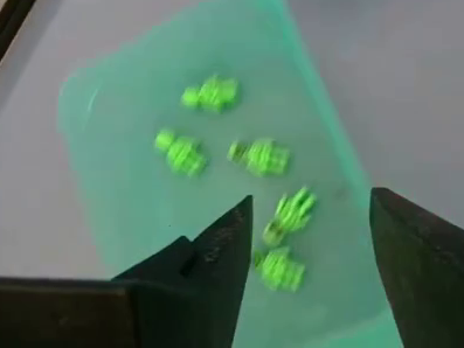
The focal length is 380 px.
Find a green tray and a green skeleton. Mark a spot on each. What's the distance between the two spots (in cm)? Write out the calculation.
Green tray: at (232, 39), depth ~ 24.8 cm
Green skeleton: at (187, 161), depth ~ 24.1 cm
Offset across the image ~ 8.5 cm
Depth offset = 24.8 - 24.1 = 0.7 cm
Distance = sqrt(offset across the image**2 + depth offset**2) = sqrt(8.5**2 + 0.7**2) = 8.5 cm
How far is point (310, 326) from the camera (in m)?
0.211
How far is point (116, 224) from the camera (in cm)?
25.1
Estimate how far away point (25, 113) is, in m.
0.287
